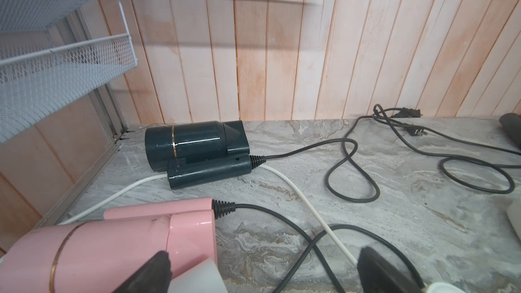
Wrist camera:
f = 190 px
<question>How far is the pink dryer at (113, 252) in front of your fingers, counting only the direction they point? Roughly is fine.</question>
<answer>4 centimeters</answer>
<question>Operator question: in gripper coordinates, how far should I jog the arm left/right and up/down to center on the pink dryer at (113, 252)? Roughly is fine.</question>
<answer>12 centimeters to the left, 5 centimeters down</answer>
